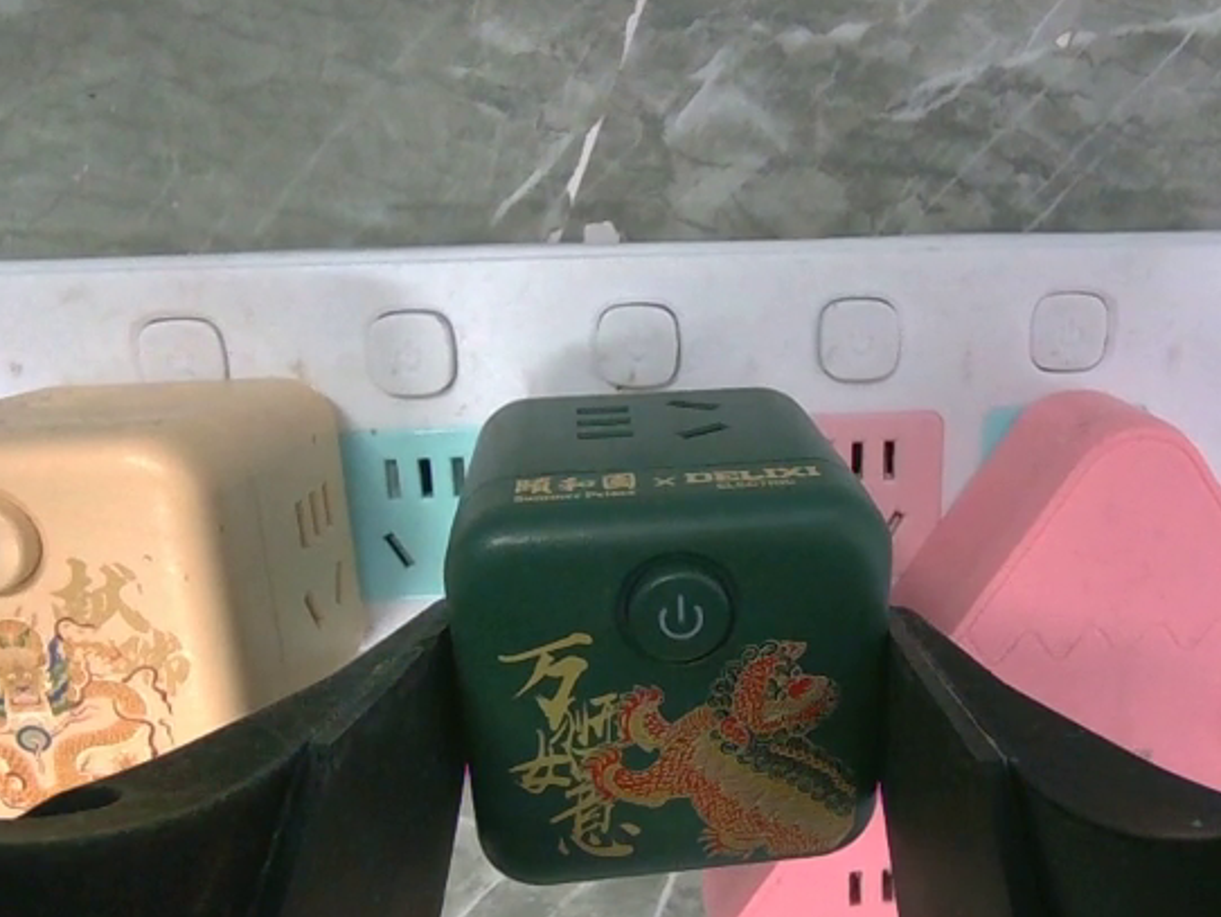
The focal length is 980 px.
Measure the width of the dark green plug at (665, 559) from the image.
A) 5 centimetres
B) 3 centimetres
A)
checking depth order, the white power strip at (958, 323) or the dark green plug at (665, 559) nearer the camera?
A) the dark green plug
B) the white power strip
A)
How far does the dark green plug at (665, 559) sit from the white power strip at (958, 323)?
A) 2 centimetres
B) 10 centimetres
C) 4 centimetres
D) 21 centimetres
B)
